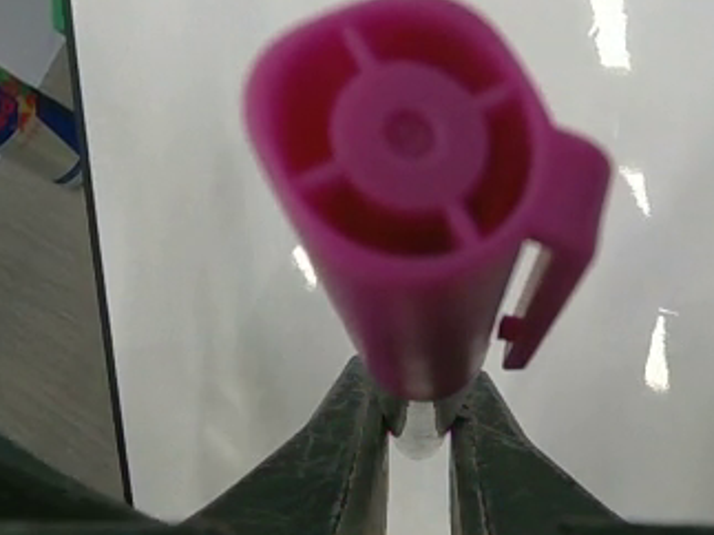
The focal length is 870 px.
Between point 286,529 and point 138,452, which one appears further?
point 138,452

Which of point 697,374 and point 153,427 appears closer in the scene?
point 697,374

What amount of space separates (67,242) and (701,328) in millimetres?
507

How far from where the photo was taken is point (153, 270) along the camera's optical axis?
0.371 m

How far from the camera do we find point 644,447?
0.228 meters

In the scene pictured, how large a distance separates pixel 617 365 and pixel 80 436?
395 mm

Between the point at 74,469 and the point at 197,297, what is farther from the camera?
the point at 74,469

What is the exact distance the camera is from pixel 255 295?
0.330 meters

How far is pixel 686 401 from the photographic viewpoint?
8.57 inches

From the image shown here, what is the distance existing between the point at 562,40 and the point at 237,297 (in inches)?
6.55

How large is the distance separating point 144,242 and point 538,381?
0.192 meters

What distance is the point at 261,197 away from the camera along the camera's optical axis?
1.041 feet

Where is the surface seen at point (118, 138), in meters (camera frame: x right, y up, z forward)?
(-0.097, 0.053, 0.367)

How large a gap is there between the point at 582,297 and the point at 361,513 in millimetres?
162

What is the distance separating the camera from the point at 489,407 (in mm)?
117

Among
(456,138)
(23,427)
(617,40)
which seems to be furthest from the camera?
(23,427)

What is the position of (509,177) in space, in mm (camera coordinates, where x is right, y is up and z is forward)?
(9, 5, 50)

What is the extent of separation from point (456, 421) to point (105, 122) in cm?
29.4

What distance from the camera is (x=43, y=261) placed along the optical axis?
63.9 cm

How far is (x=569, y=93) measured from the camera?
225 mm

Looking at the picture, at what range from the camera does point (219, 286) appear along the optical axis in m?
0.343

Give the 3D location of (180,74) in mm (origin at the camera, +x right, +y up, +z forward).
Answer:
(-66, 73, 335)

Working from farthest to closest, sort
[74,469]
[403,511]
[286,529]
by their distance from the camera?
1. [74,469]
2. [403,511]
3. [286,529]
